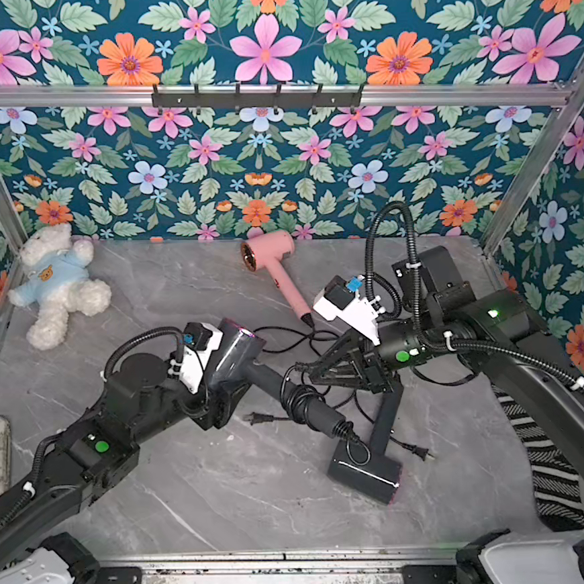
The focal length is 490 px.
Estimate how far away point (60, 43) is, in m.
0.880
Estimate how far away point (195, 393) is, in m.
0.676
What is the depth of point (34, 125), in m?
1.013
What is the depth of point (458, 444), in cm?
90.6
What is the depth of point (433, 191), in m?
1.155
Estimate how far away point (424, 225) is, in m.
1.231
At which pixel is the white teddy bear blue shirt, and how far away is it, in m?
(55, 264), 1.067 m
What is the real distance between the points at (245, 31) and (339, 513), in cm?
85.0
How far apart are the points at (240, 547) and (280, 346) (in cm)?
38.8
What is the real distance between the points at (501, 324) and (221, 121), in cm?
70.3
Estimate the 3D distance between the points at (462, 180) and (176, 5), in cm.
72.8
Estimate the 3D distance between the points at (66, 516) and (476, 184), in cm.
107.4
